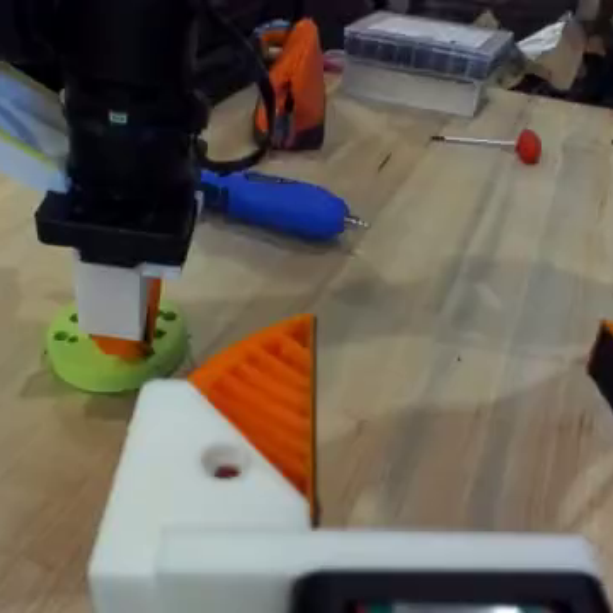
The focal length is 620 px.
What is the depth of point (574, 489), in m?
0.348
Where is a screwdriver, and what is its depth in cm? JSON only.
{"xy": [273, 203], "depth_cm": 52.7}
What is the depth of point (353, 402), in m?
0.393
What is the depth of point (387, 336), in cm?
44.6
